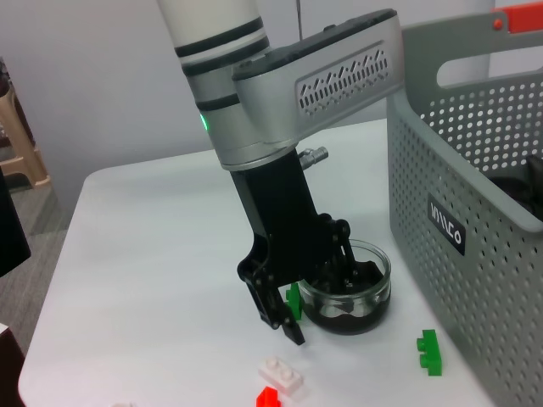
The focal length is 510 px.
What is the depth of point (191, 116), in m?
0.735
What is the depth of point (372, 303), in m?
0.390
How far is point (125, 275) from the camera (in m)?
0.514
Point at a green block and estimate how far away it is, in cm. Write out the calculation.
Pixel: (427, 343)
Edges: (425, 330), (433, 375)
Span in the image = sqrt((433 - 425)^2 + (375 - 330)^2) = 46 px
True span ≈ 3.3 cm
Depth = focal length * true span / span in the image = 510 * 3.3 / 46 = 36.6 cm
